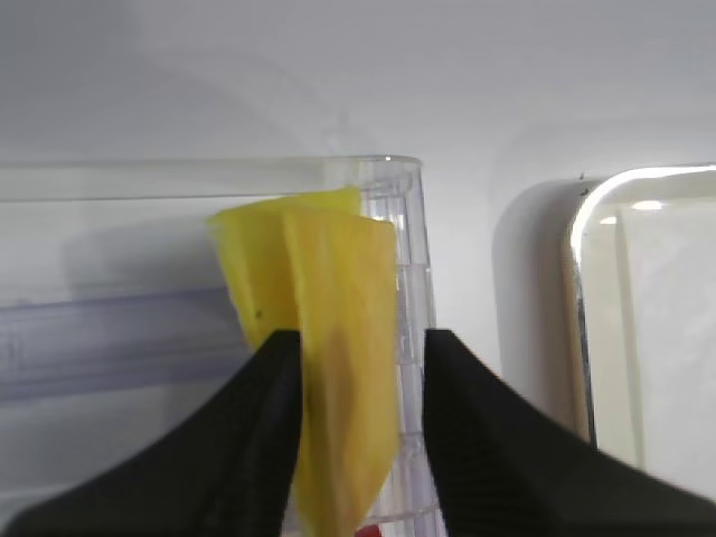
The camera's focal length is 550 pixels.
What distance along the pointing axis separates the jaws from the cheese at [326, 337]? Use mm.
10 millimeters

